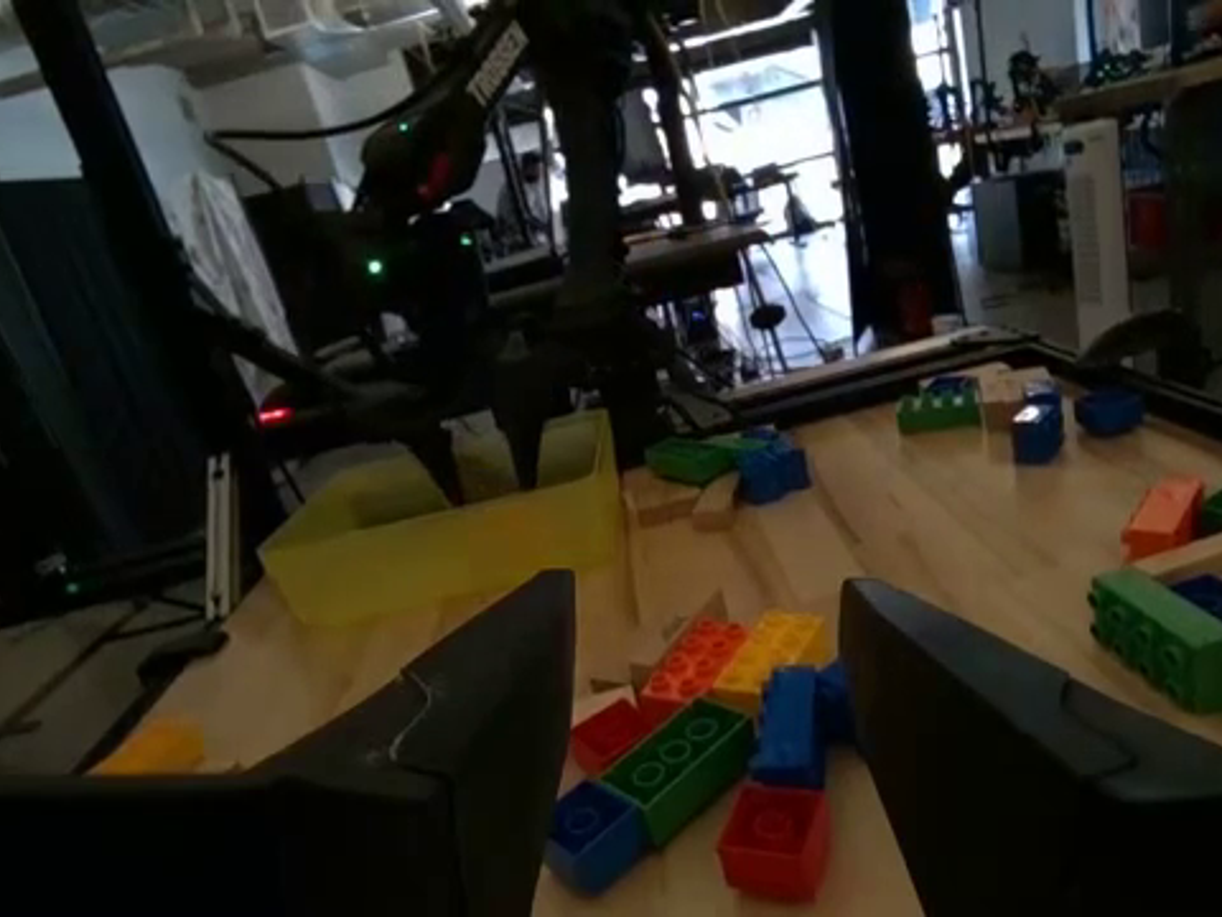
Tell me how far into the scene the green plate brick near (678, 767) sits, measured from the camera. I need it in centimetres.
33.5
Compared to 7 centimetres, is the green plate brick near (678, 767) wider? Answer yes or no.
no
